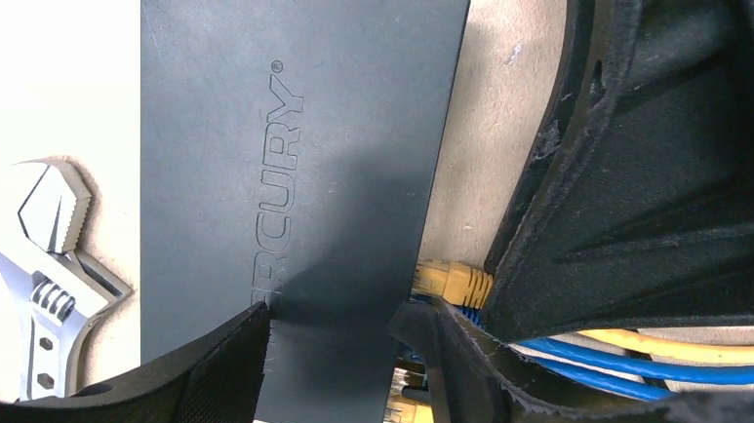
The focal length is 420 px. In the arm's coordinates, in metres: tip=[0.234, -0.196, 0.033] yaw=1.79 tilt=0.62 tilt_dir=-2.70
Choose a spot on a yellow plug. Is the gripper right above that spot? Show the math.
Yellow plug: pixel (452, 282)
Spot straight below the gripper: (351, 306)
Offset right in the picture ≈ 0.034 m
Offset up in the picture ≈ 0.010 m
Picture right, in the arm's axes = (cos(yaw), sin(yaw)) = (cos(1.79), sin(1.79)) = (-0.217, 0.976)
Picture up, in the arm's axes = (-sin(yaw), cos(yaw)) = (-0.976, -0.217)
Move = offset right * picture right + offset up * picture up = 0.034 * (-0.217, 0.976) + 0.010 * (-0.976, -0.217) = (-0.017, 0.031) m
Goal = tip + move = (0.234, -0.196) + (-0.017, 0.031) = (0.217, -0.165) m
Length of the move = sqrt((-0.017)^2 + 0.031^2) = 0.035 m
Lined up (within 0.02 m)? 0.035 >= 0.02, so no
